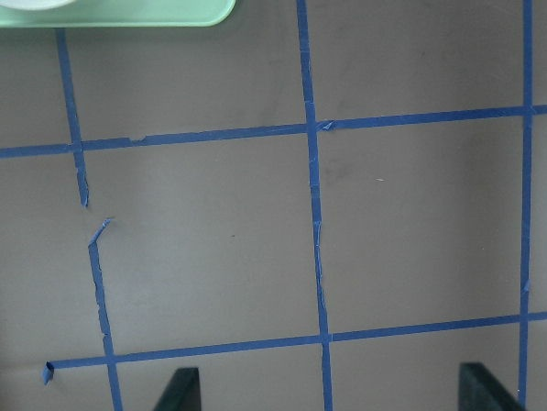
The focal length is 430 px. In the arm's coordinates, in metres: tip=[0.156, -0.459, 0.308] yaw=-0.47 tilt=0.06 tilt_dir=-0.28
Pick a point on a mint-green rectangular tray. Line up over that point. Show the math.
Mint-green rectangular tray: pixel (84, 13)
Where the gripper would land: (291, 248)
Error right in the image ≈ -0.196 m
Error up in the image ≈ 0.242 m
Image right, in the arm's axes = (cos(yaw), sin(yaw)) = (cos(-0.47), sin(-0.47)) = (0.892, -0.453)
Image up, in the arm's axes = (-sin(yaw), cos(yaw)) = (0.453, 0.892)
Move = error right * image right + error up * image up = -0.196 * (0.892, -0.453) + 0.242 * (0.453, 0.892) = (-0.065, 0.305) m
New position = tip + move = (0.156, -0.459) + (-0.065, 0.305) = (0.091, -0.154) m
Length of the move = sqrt((-0.065)^2 + 0.305^2) = 0.312 m
Lined up to begin with (within 0.02 m)? 0.312 >= 0.02, so no
